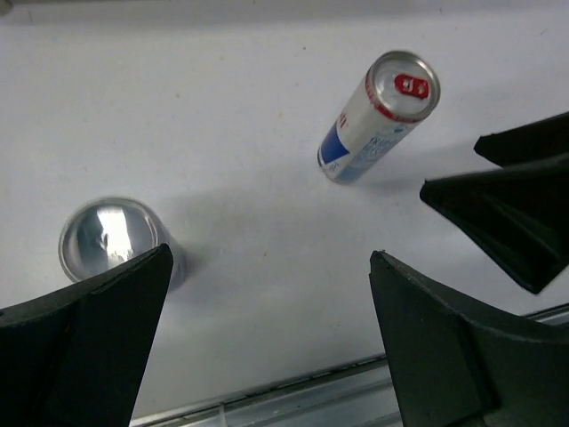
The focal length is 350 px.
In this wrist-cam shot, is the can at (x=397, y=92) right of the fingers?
Yes
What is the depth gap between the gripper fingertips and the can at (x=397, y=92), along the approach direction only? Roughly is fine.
0.13 metres
